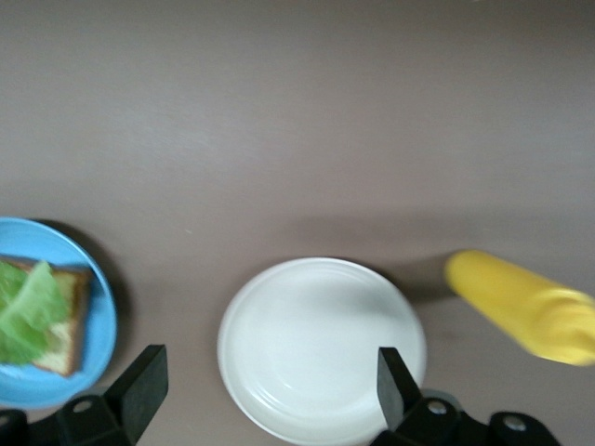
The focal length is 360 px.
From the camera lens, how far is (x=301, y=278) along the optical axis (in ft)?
1.14

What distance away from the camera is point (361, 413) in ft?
1.20

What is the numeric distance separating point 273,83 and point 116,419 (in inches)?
11.93

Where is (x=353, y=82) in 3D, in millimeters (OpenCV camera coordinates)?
(51, -134, 337)

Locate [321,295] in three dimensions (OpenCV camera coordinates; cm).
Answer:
(2.1, 6.9, 35.3)

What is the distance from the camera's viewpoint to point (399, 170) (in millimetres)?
345

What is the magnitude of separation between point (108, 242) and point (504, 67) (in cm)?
42.0

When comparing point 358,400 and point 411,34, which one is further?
point 358,400

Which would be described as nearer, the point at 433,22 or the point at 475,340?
the point at 433,22

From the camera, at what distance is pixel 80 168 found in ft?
1.17

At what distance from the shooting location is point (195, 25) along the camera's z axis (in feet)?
1.10

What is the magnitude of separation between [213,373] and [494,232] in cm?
32.0

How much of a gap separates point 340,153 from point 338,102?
48 millimetres

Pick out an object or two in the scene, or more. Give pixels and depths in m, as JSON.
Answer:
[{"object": "yellow bottle", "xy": [521, 308], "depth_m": 0.234}]

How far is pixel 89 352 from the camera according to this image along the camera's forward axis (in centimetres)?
36.6

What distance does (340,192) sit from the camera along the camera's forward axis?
35.0cm

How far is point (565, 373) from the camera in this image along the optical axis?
36.5 cm
